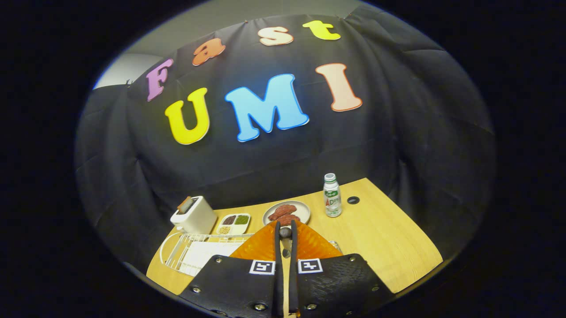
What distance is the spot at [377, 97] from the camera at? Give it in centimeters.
59.8cm
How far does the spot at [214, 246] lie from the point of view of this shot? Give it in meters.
0.437m
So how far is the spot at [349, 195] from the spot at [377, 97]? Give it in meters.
0.620m
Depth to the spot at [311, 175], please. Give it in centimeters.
74.8cm
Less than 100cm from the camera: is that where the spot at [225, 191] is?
Yes
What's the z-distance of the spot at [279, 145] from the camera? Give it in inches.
27.3in
